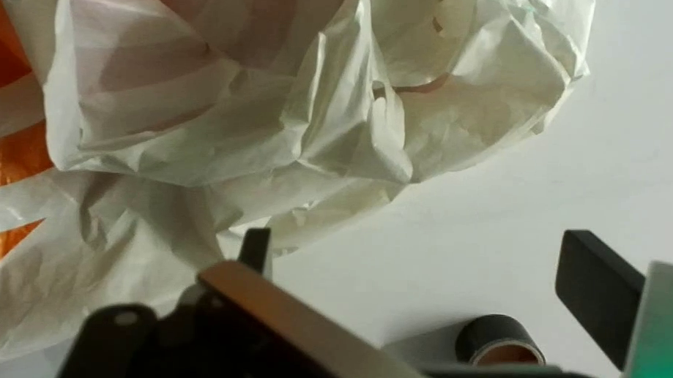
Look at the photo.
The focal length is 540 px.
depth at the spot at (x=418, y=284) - 12.8 in
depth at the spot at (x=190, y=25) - 10.7 in
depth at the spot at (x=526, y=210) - 12.5 in
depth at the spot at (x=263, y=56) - 11.0 in
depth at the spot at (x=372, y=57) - 8.3 in
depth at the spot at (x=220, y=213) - 10.5 in
